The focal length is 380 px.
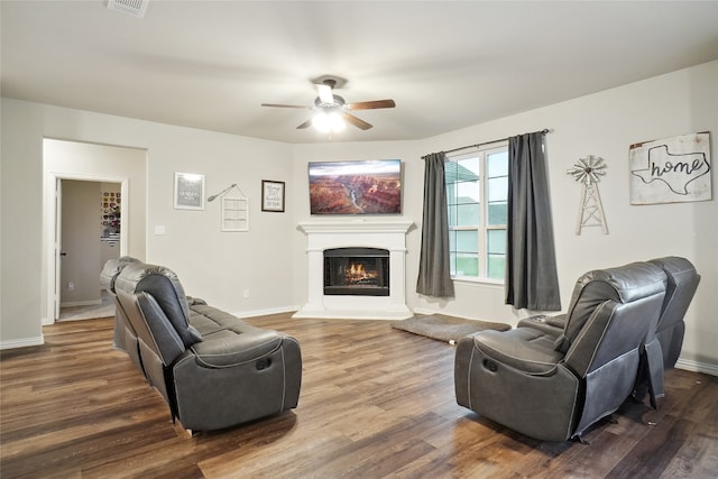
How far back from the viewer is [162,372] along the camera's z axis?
2043mm

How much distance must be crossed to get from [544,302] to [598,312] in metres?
2.54

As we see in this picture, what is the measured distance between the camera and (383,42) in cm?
276

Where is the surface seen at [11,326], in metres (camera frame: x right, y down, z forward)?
(-3.54, 0.89, 3.84)

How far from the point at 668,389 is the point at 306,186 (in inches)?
182

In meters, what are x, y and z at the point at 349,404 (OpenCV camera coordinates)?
(-0.06, 1.09, 2.49)

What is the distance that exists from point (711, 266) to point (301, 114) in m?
4.12

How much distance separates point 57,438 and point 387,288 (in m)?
3.94

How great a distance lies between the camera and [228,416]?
208 cm

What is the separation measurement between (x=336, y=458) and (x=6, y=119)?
460cm

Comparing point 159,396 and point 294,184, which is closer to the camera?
point 159,396

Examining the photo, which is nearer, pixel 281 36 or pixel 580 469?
pixel 580 469

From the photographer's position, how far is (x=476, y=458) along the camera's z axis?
6.15ft

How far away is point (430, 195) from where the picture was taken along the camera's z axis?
5.23m

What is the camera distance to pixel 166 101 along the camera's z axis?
3.94 m

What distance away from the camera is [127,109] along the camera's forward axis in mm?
4176

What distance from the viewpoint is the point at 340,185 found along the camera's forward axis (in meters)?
5.48

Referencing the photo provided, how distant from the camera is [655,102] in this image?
3381 millimetres

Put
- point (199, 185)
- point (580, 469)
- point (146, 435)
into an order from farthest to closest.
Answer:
point (199, 185) > point (146, 435) > point (580, 469)

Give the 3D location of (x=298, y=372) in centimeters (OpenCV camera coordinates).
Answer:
(-37, 81, 230)

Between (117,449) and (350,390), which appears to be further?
(350,390)

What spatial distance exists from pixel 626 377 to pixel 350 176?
4.07 metres

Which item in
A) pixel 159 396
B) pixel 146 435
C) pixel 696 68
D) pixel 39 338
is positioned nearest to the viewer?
pixel 146 435
